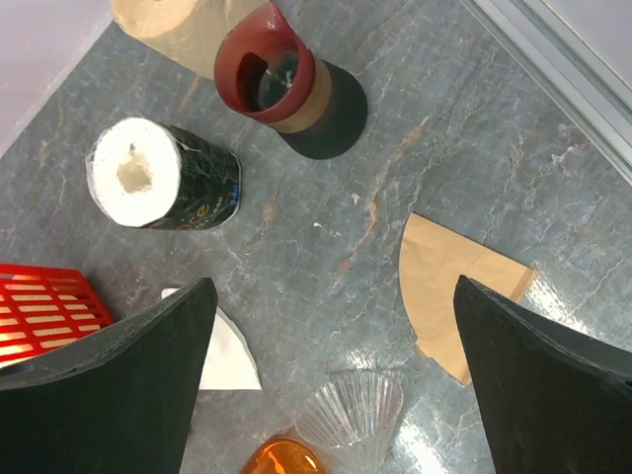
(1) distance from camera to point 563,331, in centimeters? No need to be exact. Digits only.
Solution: 9
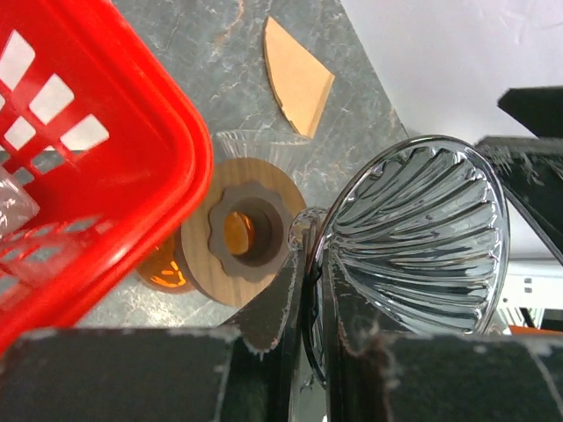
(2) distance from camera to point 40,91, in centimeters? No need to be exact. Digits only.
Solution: 15
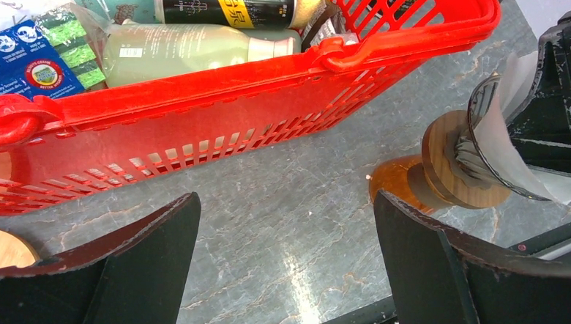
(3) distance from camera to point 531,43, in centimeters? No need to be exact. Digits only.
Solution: 60
